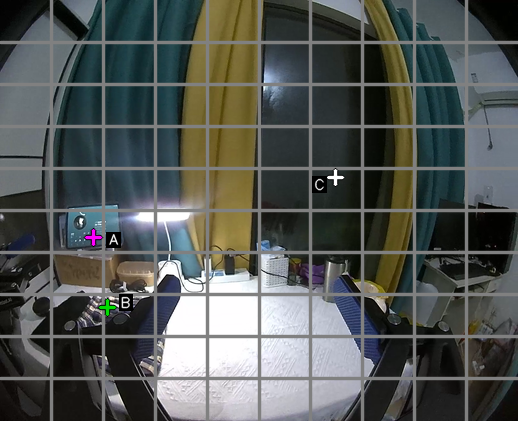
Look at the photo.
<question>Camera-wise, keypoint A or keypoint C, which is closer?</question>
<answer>keypoint A</answer>
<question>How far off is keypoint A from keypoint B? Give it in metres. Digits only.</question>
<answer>0.303</answer>
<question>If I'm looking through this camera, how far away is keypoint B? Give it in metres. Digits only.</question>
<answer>0.389</answer>
